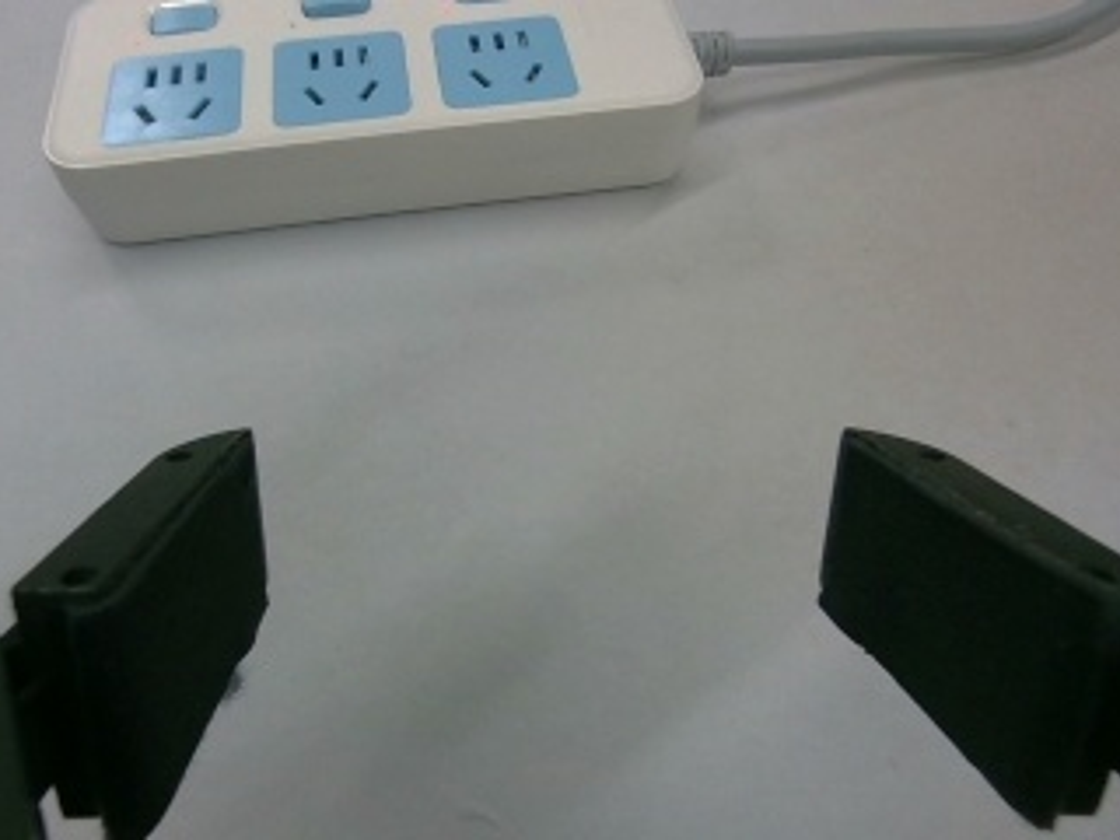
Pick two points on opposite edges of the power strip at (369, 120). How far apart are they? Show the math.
Physical size ≈ 16.3 cm
Endpoints: (50, 120), (694, 120)
Size in pixels = 694 − 50 = 644 px
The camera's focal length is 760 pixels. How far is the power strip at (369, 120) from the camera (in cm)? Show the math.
Distance = focal length × physical size ÷ size in pixels = 760 × 16.3 ÷ 644 = 19.2 cm
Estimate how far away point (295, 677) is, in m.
0.15
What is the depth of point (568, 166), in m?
0.20
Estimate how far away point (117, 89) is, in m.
0.19
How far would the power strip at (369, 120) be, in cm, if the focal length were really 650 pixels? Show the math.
Distance = focal length × physical size ÷ size in pixels = 650 × 16.3 ÷ 644 = 16.5 cm
